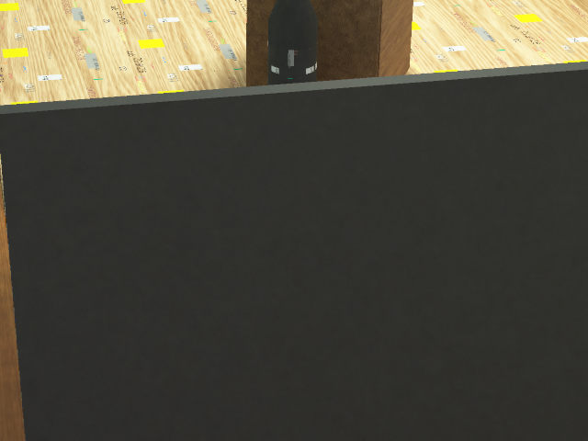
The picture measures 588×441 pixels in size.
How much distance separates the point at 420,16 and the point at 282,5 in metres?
0.652

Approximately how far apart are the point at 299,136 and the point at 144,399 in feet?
1.061

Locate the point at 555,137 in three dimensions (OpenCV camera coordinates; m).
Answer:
(0.262, -0.083, 1.434)

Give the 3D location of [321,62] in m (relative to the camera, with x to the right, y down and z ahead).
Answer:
(0.043, -0.252, 2.270)

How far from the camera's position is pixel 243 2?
2.797 metres

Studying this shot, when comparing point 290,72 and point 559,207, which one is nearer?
point 559,207

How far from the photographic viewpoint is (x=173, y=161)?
4.419ft

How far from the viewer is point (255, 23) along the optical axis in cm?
227.1

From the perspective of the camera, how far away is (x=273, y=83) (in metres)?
2.206

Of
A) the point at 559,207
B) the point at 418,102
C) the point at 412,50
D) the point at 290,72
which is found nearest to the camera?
the point at 418,102

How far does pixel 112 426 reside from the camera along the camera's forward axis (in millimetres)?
1472

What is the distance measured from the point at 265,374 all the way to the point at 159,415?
11.8cm

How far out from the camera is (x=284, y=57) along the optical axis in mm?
2174

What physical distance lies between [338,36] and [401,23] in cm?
18.2

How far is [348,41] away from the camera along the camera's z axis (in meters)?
2.241

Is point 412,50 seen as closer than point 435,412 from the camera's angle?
No

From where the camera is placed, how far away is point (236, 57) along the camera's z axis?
8.333 ft

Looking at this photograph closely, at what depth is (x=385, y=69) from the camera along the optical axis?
230.1cm

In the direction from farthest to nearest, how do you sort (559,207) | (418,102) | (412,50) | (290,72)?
1. (412,50)
2. (290,72)
3. (559,207)
4. (418,102)

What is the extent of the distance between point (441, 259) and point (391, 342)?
0.349ft

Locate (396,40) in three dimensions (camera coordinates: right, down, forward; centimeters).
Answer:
(16.9, -29.6, 235.7)

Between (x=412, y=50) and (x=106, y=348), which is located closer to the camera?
(x=106, y=348)

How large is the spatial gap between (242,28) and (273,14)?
19.97 inches
